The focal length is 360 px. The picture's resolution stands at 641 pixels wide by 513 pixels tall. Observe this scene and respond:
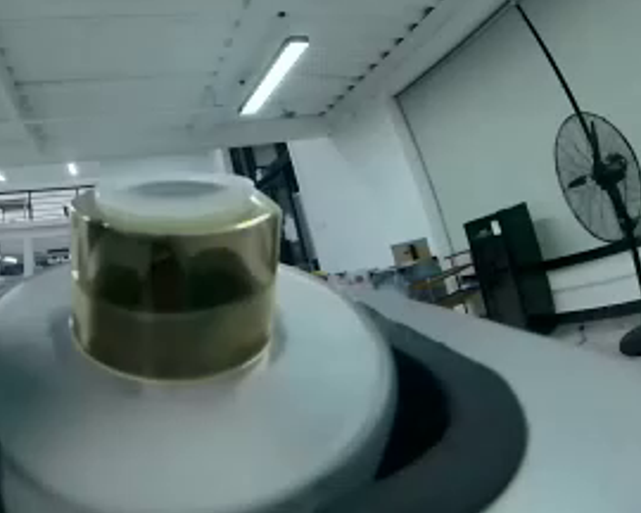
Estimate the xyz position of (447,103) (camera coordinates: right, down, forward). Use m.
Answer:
(1.384, -1.453, 3.642)

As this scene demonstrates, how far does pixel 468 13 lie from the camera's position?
2.812 metres

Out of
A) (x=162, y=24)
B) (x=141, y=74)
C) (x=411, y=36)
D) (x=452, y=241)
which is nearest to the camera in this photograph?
(x=162, y=24)

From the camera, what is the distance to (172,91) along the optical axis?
2964 millimetres

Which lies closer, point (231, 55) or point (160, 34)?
point (160, 34)

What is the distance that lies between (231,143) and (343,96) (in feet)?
5.193

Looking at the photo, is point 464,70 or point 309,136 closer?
point 464,70

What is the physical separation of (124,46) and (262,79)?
116.4cm

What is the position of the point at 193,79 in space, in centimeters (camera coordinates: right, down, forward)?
(-110.0, -158.6, 287.4)

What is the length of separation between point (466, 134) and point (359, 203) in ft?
5.619

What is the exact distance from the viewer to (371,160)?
14.871 ft

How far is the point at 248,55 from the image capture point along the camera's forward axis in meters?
2.739

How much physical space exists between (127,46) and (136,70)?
382 mm

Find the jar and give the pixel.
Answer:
(172, 383)

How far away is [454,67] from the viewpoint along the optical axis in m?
3.419

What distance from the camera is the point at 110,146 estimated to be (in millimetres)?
3497

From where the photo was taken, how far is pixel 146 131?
3682 millimetres

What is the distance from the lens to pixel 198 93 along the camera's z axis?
317.2 centimetres
